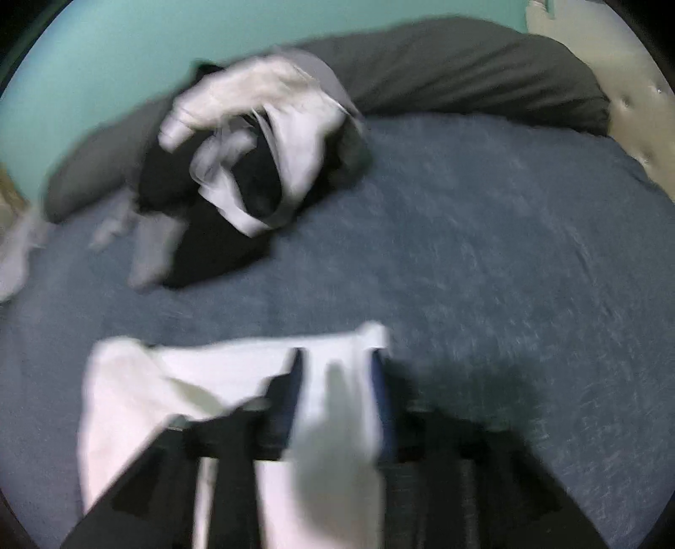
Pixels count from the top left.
Input: Distance of the spot at pixel [310, 232] from the lens?
[A] 71mm [B] 450mm [C] 244mm [D] 132mm
Output: [C]
Input: How far is the spot at pixel [484, 243] from the spot at pixel [432, 337]?
[A] 107mm [B] 185mm
Output: [A]
Input: how far the spot at pixel [502, 144] from the spot at pixel [445, 253]
[A] 193mm [B] 133mm [C] 91mm [D] 281mm
Output: [D]
